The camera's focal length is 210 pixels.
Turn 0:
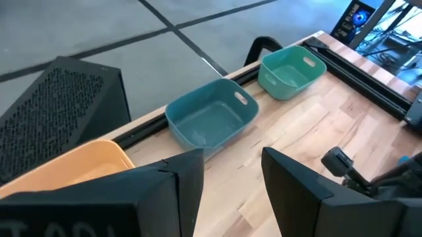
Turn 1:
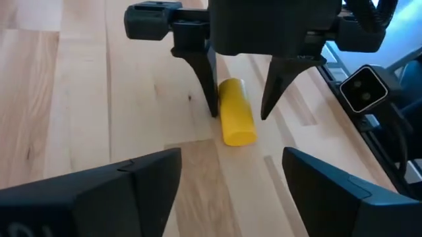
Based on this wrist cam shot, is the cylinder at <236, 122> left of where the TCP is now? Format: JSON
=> {"result": false}
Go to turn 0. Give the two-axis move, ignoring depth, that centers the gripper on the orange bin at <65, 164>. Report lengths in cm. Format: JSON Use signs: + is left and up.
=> {"left_cm": 20.5, "up_cm": -9.4}
